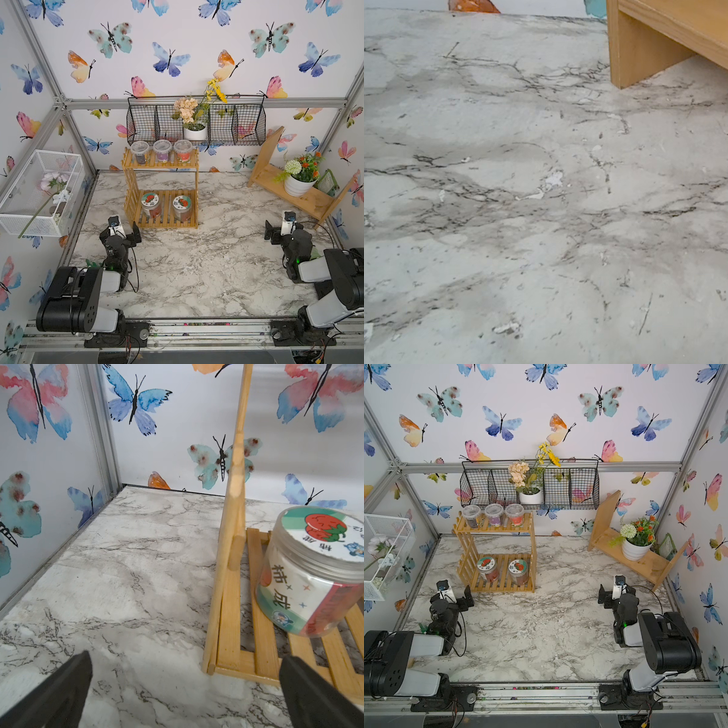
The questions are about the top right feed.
The distance from the camera to the spot at (x=513, y=306) is 226 mm.
The image puts the spot at (x=431, y=111) at a depth of 352 mm.
Compared with the spot at (x=727, y=304), the spot at (x=681, y=123) is farther from the lens by 102 mm.
